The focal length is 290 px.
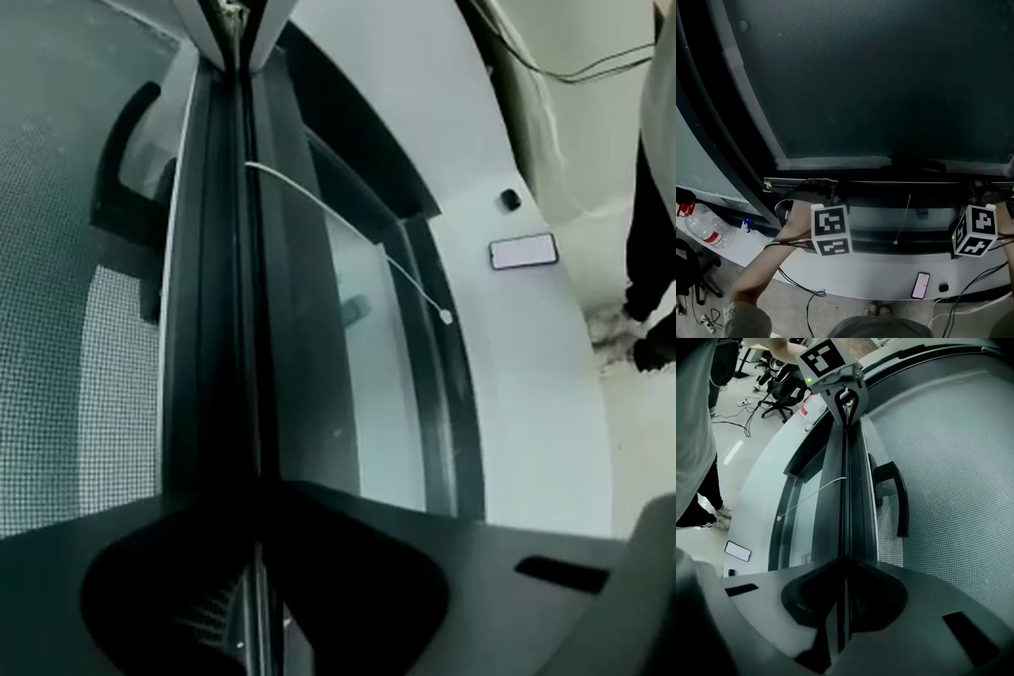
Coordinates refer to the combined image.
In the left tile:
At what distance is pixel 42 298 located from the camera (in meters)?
0.10

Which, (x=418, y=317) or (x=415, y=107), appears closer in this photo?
(x=415, y=107)

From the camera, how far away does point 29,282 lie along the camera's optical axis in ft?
0.31

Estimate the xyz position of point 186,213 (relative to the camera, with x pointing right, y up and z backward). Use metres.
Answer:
(-0.069, 0.061, -0.119)

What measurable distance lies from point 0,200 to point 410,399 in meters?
0.76

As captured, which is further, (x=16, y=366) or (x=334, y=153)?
(x=334, y=153)

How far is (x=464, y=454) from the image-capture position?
0.65 meters

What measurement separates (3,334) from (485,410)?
808 mm

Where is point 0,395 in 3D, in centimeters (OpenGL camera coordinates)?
(-15.2, -2.7, -7.4)

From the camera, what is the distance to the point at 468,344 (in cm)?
74.3

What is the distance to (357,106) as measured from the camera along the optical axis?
512 millimetres

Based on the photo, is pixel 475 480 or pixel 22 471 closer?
pixel 22 471

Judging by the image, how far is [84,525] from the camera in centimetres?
4.7

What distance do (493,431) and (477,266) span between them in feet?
1.34

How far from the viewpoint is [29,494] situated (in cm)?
7.5

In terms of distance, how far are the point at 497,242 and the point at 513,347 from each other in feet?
0.90

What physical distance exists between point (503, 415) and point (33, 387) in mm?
794

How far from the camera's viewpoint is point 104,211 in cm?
11.6

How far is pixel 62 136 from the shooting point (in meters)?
0.11

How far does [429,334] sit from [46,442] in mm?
776

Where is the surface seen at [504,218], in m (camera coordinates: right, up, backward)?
(0.461, 0.313, -0.751)

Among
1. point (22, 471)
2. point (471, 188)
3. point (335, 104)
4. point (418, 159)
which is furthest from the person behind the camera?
point (471, 188)

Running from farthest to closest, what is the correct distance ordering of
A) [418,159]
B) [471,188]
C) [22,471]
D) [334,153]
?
1. [471,188]
2. [418,159]
3. [334,153]
4. [22,471]
